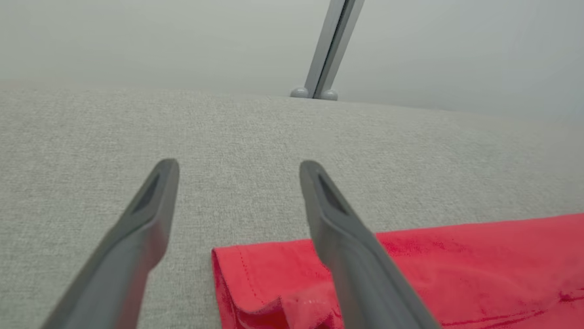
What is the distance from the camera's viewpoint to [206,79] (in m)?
0.639

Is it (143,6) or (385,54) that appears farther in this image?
(385,54)

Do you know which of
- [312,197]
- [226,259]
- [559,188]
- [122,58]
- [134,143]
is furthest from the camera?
[122,58]

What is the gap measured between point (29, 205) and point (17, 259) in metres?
0.040

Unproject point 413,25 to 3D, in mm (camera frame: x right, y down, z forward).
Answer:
(246, -284, 674)

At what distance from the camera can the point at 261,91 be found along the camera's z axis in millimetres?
687

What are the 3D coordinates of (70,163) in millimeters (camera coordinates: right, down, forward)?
(-163, 0, 216)

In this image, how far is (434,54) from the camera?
0.731 m

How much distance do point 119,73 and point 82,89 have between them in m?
0.313

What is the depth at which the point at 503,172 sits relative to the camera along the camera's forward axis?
13.85 inches

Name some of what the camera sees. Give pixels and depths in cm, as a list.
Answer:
- red garment [453, 287]: 20.1 cm

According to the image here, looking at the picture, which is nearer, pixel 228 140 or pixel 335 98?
pixel 228 140

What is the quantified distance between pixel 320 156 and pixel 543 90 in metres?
0.866

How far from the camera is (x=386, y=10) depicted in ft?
2.091

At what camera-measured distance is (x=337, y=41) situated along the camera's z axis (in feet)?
2.172

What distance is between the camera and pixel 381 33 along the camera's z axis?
2.195 ft

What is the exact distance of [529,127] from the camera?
1.654ft

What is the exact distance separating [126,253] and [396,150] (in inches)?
12.02
